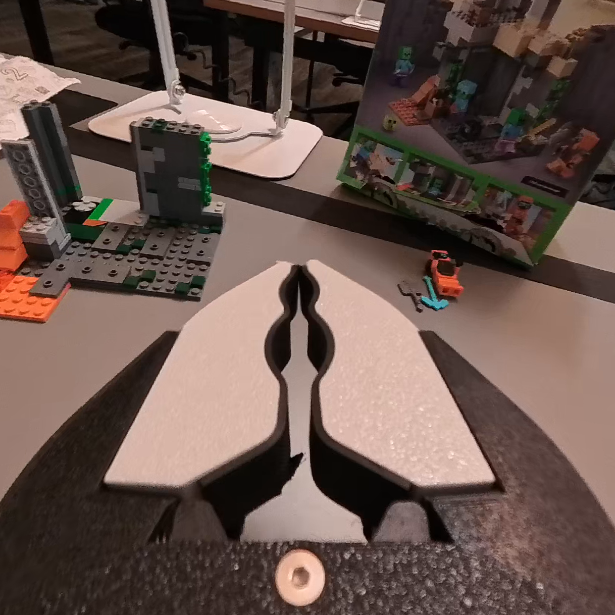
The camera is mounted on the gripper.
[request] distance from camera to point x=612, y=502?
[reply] About 20.2 centimetres
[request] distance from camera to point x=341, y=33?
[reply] About 131.9 centimetres
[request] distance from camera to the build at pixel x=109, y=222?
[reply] About 29.3 centimetres
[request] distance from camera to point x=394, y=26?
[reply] About 30.9 centimetres
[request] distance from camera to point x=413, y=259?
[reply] About 32.8 centimetres
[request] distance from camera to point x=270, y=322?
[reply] About 9.8 centimetres
